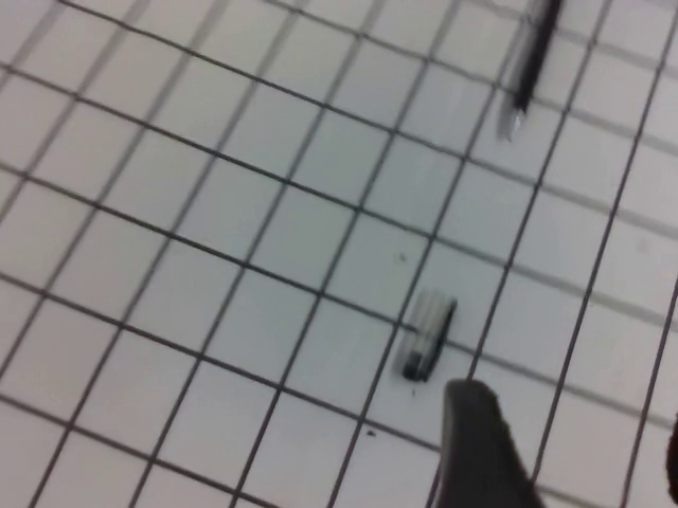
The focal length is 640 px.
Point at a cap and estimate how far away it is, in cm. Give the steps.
Pixel: (426, 334)
Edge pixels: (410, 380), (440, 293)
Size in pixels = sqrt((440 - 410)**2 + (380 - 293)**2) = 92 px
Physical size ~ 4.8 cm
Distance = focal length * physical size / size in pixels = 640 * 4.8 / 92 = 33.4 cm
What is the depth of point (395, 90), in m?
0.374
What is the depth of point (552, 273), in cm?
33.5
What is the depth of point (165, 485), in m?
0.305
